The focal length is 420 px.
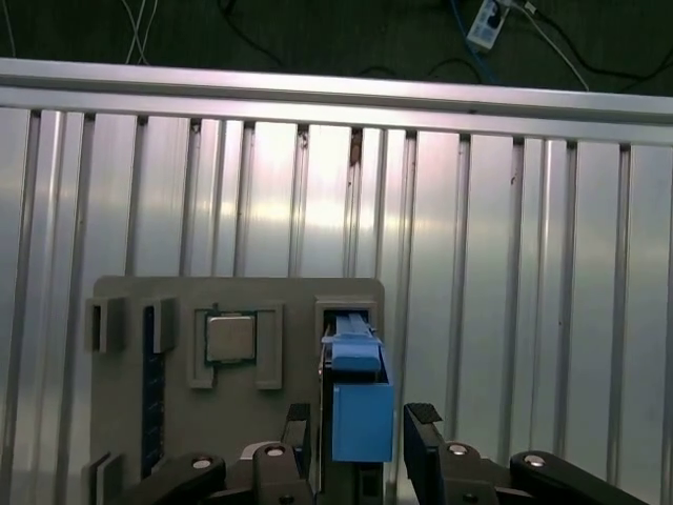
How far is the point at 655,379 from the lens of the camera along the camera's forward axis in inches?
11.91

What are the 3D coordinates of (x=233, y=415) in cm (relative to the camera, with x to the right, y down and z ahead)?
(-7.0, 11.1, 29.3)

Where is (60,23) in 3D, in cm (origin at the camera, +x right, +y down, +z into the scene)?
(-78.4, -67.0, 118.3)

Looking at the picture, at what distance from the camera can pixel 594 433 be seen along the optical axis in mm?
301

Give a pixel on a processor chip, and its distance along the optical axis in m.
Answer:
(229, 339), 0.285 m

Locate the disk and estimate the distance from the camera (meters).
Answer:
(360,404), 0.142 meters

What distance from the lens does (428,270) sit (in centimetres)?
30.6

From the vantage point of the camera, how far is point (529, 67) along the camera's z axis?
3.852ft

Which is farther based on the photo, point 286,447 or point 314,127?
point 314,127

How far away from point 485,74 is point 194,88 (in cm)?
108.5

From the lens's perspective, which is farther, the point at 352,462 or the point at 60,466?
the point at 60,466

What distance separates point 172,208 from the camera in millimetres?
308

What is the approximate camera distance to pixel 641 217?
1.009ft

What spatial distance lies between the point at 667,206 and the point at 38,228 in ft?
1.54

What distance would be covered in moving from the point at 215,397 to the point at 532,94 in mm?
320

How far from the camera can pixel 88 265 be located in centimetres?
30.6

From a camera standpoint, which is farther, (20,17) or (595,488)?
(20,17)

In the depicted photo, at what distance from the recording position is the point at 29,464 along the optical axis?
30.0cm

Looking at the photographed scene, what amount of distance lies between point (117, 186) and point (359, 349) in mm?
250
